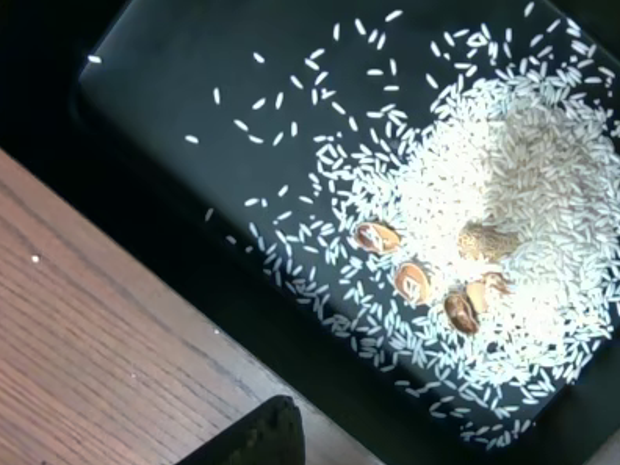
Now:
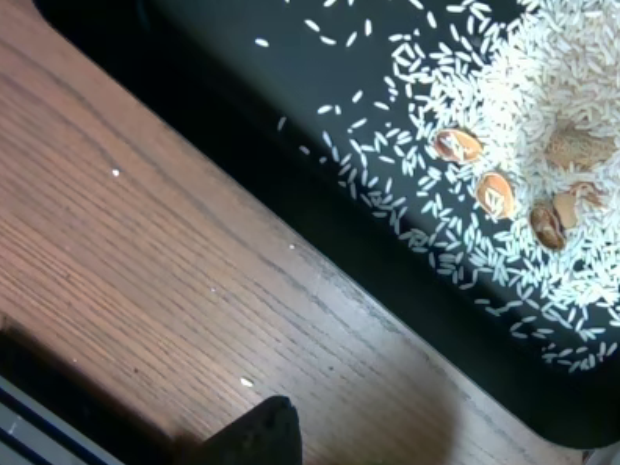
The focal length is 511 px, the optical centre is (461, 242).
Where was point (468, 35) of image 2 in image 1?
[387, 138]
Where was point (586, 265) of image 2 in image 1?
[498, 347]
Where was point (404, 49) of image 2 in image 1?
[328, 149]
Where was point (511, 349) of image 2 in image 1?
[430, 429]
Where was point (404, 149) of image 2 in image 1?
[327, 240]
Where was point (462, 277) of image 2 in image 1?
[383, 360]
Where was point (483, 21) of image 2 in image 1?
[399, 126]
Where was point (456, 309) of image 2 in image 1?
[374, 392]
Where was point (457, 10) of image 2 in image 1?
[377, 116]
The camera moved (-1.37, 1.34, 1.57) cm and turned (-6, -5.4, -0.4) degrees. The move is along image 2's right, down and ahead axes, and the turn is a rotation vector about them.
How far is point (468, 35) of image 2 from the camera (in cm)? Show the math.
Match in image 1: (387, 138)
Lens distortion: small
With the camera's turn undone = (387, 138) rotated by (6, 5.4, 0.4) degrees = (435, 82)
Shift in y = 82 - 35 = 47 px
Pixels from centre = 82 - 242 = -160 px
Depth = (focal length × move down - pixels from centre × move ahead) / shift = (511 × 1.34 - (-160) × 1.57) / 47 = (684.74 - (-251.2)) / 47 = 935.94 / 47 = 19.9 cm
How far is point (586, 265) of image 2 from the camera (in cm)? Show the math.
Match in image 1: (498, 347)
Lens distortion: small
With the camera's turn undone = (498, 347) rotated by (6, 5.4, 0.4) degrees = (545, 293)
Shift in x = 545 - 586 = -41 px
Pixels from centre = 545 - 461 = 84 px
Depth = (focal length × move right - pixels from centre × move ahead) / shift = (511 × (-1.37) - 84 × 1.57) / (-41) = (-700.07 - 131.88) / (-41) = -831.95 / (-41) = 20.3 cm
